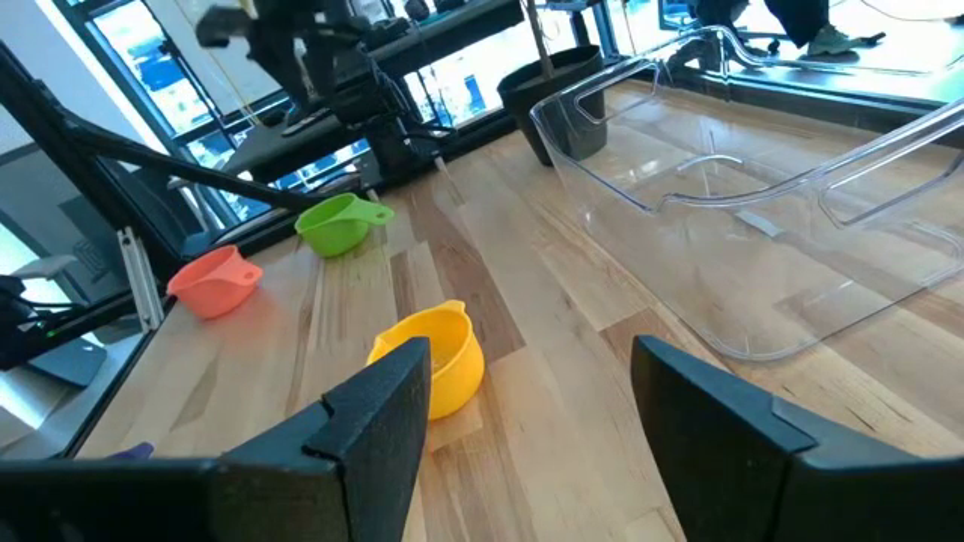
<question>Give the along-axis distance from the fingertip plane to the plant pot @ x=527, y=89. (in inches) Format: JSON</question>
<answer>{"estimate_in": 17.2}</answer>
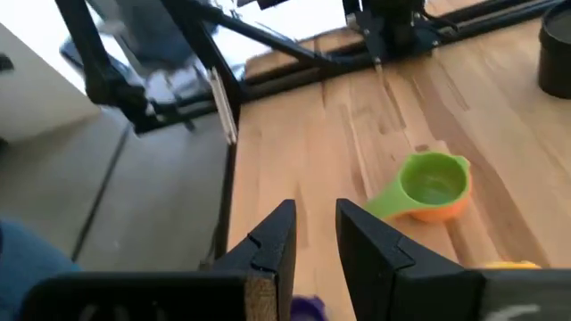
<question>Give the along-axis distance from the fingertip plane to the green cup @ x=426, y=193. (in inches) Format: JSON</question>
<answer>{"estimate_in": 9.9}</answer>
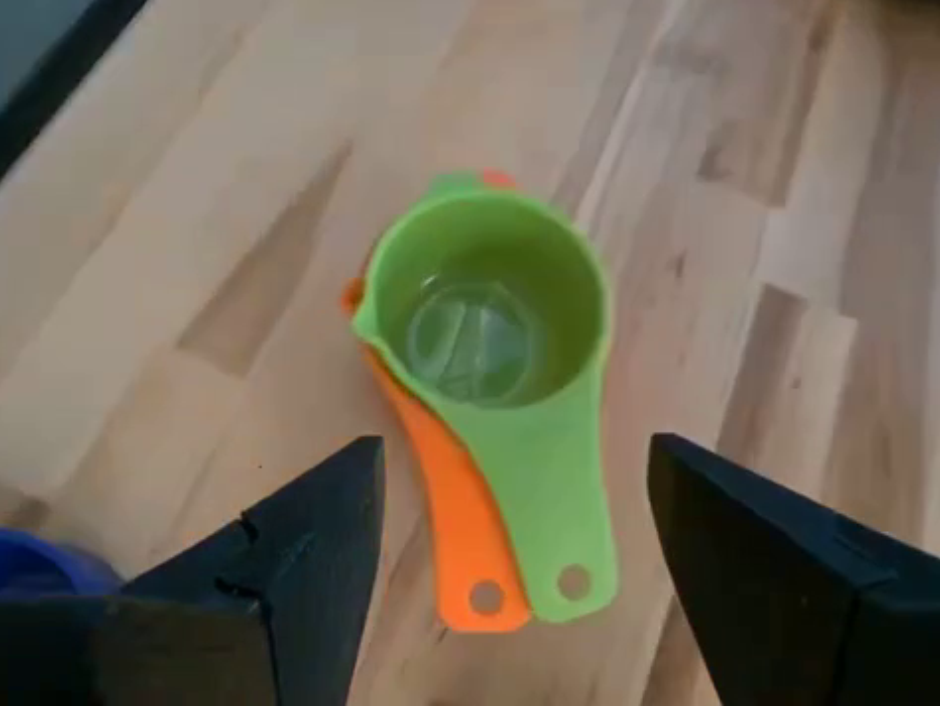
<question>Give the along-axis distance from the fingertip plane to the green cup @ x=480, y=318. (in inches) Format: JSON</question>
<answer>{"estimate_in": 6.0}</answer>
